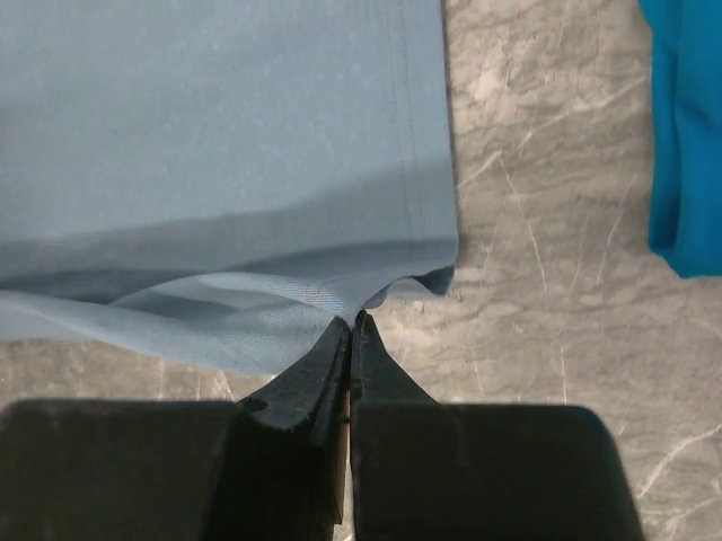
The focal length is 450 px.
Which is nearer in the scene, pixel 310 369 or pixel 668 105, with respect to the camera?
pixel 310 369

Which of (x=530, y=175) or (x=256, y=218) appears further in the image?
(x=256, y=218)

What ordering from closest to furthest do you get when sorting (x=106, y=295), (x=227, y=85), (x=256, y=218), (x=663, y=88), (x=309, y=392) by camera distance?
(x=309, y=392) < (x=663, y=88) < (x=227, y=85) < (x=256, y=218) < (x=106, y=295)

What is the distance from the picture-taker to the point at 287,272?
0.802 feet

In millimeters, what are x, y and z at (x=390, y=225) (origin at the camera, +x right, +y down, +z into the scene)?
(10, -21, 221)

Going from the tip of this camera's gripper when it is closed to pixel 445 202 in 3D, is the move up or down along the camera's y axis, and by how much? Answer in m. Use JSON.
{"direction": "up", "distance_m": 0.050}

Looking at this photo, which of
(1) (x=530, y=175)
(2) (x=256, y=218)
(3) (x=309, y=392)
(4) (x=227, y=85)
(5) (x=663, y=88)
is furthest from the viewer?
(2) (x=256, y=218)

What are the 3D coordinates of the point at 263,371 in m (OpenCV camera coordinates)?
(-0.060, 0.058, 0.249)

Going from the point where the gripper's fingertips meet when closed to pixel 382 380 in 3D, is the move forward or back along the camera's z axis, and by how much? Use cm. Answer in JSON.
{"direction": "back", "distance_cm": 6.1}

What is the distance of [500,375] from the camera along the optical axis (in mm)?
234

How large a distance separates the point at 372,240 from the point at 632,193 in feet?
0.387

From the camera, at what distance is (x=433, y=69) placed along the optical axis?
191 millimetres

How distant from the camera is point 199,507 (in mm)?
29

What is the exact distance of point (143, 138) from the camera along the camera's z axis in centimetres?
24.5

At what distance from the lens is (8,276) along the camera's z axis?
31.6cm

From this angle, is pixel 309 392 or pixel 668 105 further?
pixel 668 105

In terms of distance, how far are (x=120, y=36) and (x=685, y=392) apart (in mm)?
333

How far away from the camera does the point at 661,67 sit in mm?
162

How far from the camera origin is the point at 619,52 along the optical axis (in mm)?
170

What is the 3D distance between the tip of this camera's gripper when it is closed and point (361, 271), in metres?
0.078

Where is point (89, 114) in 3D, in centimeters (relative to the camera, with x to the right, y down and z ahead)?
(-15.9, -8.8, 25.0)

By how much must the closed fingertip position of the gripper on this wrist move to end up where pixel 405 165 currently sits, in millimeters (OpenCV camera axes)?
(22, -67, 60)

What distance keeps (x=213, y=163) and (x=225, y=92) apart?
0.123 ft

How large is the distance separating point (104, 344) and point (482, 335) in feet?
0.864

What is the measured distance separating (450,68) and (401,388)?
0.154m

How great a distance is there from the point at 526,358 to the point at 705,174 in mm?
113

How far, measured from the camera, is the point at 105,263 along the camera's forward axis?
0.286 m
